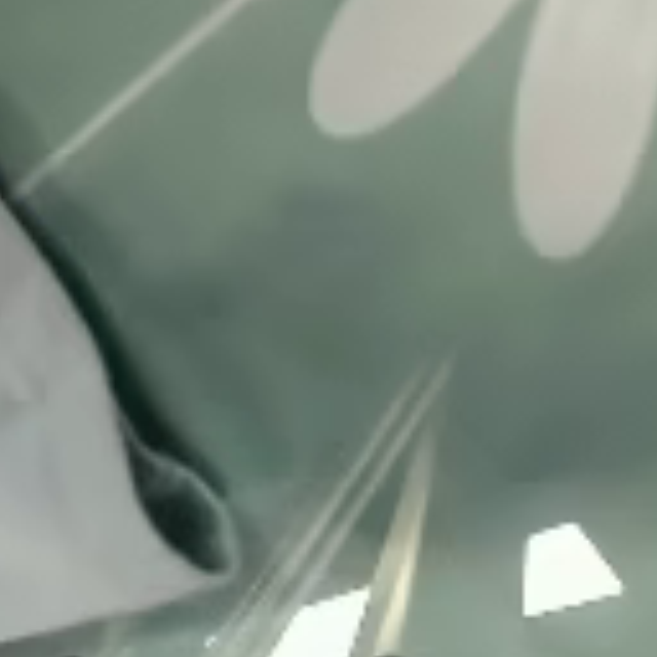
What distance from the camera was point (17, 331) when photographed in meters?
0.197

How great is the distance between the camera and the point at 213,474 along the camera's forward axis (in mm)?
203

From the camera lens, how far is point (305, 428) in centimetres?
18.8

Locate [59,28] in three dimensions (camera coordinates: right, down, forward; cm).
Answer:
(-3.7, -4.1, 16.5)

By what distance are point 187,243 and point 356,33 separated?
4.3 cm

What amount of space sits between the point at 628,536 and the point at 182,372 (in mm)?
74

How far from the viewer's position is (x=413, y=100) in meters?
0.151

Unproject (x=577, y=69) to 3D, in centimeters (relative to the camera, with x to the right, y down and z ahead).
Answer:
(2.8, -2.9, 14.1)

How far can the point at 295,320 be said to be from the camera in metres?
0.177

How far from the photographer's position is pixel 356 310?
0.563 ft

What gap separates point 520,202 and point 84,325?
0.077 m

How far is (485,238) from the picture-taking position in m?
0.157

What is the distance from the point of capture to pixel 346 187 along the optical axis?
0.528ft

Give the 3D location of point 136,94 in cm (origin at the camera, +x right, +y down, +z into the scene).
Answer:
(-2.7, -3.2, 16.6)

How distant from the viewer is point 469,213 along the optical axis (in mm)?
156

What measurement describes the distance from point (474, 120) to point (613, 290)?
0.092 ft

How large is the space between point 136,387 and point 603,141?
89mm

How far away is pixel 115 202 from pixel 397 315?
1.80 inches
